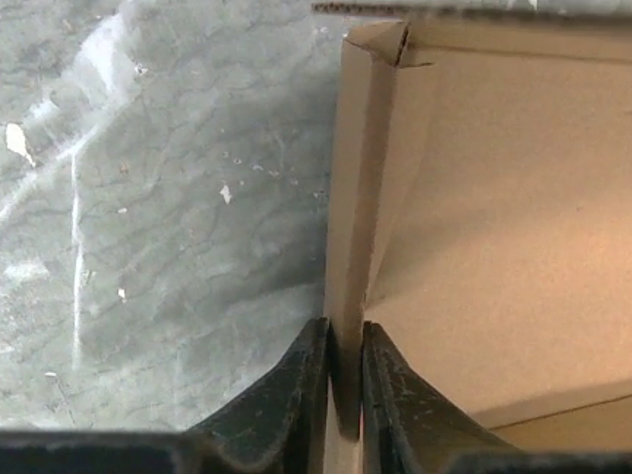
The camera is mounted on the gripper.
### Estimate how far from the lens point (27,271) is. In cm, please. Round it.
15 cm

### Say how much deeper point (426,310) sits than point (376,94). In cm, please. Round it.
6 cm

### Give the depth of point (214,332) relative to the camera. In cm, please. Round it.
17 cm

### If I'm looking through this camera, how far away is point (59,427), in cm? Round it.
16 cm

